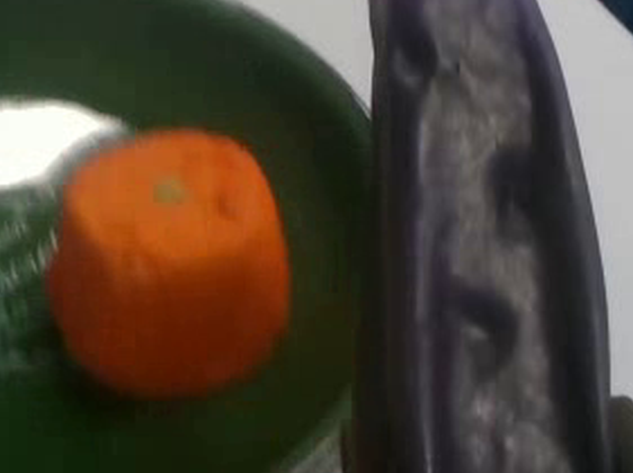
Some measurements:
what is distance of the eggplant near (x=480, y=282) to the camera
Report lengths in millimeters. Maybe 175 mm.
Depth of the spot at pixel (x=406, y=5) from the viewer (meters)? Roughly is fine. 0.19 m, roughly.
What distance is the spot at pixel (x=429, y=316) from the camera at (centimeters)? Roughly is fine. It's 17 cm away.
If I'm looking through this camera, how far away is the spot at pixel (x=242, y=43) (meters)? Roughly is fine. Roughly 0.41 m from the viewpoint.
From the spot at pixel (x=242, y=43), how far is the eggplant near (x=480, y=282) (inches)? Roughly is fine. Looks like 10 in.
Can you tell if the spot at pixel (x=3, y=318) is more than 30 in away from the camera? no
